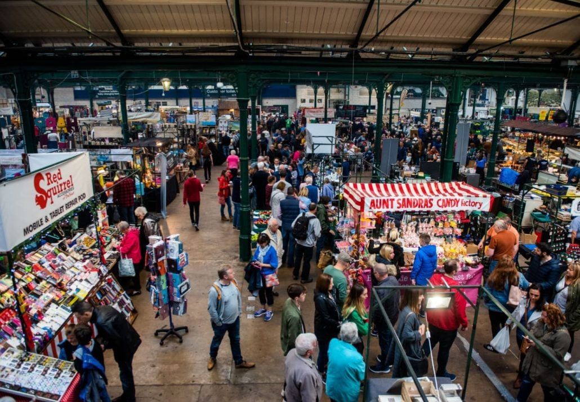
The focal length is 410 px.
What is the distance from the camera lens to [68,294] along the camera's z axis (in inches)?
240

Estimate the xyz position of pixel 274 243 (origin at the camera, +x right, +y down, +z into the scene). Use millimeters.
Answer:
(-282, 769, 7434)

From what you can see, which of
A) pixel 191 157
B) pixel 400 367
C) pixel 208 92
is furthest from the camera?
pixel 208 92

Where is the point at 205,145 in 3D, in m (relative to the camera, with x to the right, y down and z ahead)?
(-3.82, -2.49, 18.41)

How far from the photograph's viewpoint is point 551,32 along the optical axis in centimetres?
891

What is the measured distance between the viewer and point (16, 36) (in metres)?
8.46

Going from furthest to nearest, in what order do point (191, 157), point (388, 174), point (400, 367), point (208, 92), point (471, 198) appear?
1. point (208, 92)
2. point (191, 157)
3. point (388, 174)
4. point (471, 198)
5. point (400, 367)

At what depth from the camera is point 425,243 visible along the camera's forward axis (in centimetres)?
690

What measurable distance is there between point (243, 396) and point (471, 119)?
30.8 metres

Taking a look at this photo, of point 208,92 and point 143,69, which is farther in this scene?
point 208,92

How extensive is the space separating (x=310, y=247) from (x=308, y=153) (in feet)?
22.2

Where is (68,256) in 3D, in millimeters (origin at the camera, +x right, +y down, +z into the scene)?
(-3767, 941, 6961)

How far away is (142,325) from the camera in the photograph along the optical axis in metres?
7.01

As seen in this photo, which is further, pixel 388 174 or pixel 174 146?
pixel 174 146

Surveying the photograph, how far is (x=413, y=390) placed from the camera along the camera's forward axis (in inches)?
146

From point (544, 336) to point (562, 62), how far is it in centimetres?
748

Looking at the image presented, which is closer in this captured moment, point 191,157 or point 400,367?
point 400,367

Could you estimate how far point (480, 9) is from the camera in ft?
26.7

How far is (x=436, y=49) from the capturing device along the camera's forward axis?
9.38 meters

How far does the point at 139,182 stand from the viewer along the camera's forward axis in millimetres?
11641

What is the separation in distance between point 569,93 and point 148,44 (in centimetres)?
5582

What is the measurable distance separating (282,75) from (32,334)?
14.6 metres

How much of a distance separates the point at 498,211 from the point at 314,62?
295 inches
